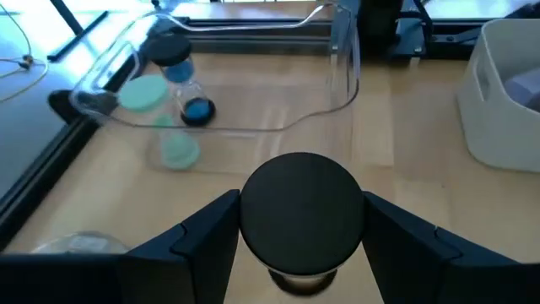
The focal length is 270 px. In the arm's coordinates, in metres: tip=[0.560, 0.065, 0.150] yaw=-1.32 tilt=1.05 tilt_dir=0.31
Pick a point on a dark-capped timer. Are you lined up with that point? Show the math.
Dark-capped timer: pixel (301, 221)
Spot straight below the gripper: (297, 202)
Error right in the image ≈ 0.001 m
Error up in the image ≈ -0.013 m
Image right, in the arm's axes = (cos(yaw), sin(yaw)) = (cos(-1.32), sin(-1.32)) = (0.248, -0.969)
Image up, in the arm's axes = (-sin(yaw), cos(yaw)) = (0.969, 0.248)
Move = error right × image right + error up × image up = 0.001 × (0.248, -0.969) + (-0.013) × (0.969, 0.248) = (-0.012, -0.004) m
Target = tip + move = (0.560, 0.065) + (-0.012, -0.004) = (0.548, 0.061) m
Length of the move = √((-0.012)² + (-0.004)²) = 0.013 m
Lined up (within 0.02 m)? 0.013 < 0.02, so yes
